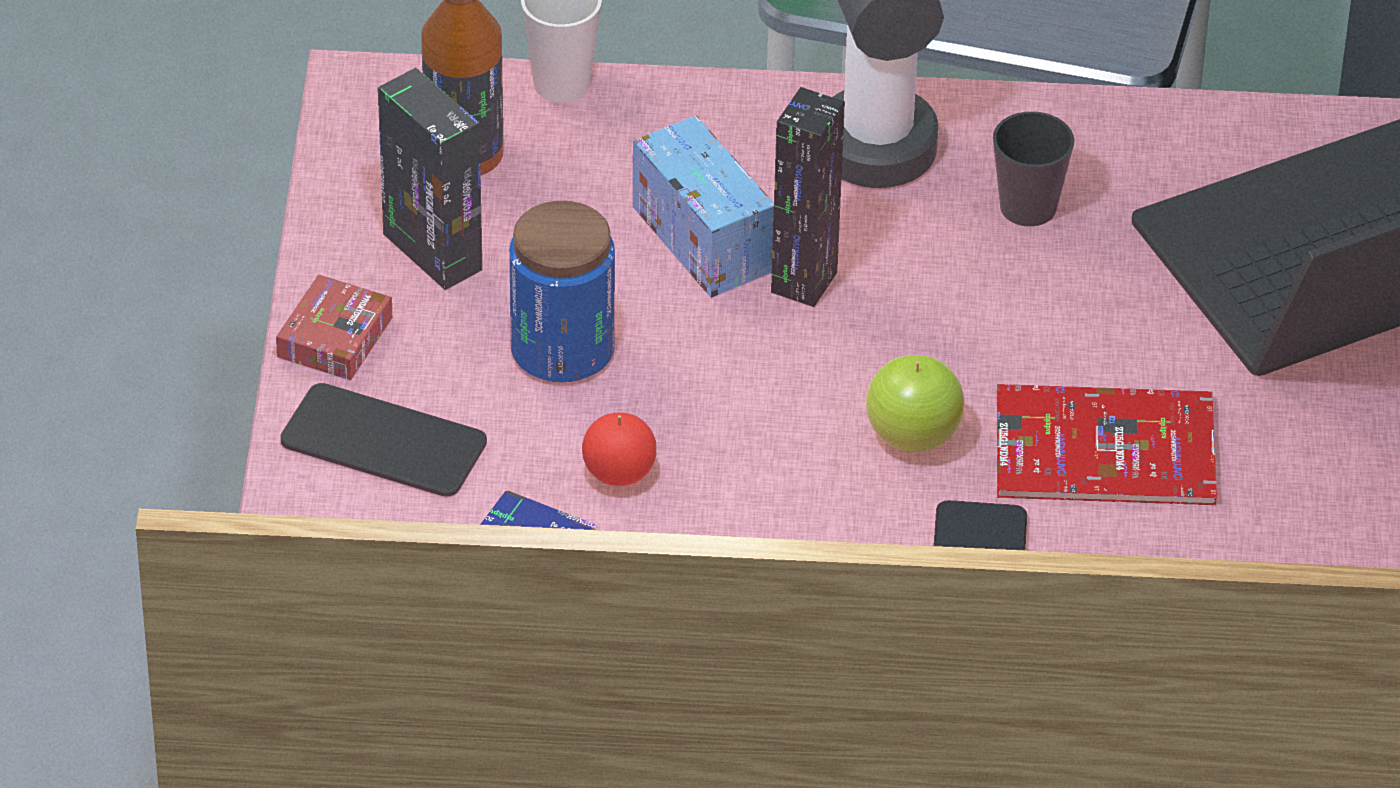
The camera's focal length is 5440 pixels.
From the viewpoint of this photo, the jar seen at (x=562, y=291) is 14.8 feet away.
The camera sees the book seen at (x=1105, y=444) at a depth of 14.9 feet.
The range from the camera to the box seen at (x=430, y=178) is 15.1 feet.
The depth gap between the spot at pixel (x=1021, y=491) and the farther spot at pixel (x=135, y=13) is 5.8 feet.
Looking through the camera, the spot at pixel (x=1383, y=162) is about 15.7 feet away.
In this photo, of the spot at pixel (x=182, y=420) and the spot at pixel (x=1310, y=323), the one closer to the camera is the spot at pixel (x=1310, y=323).
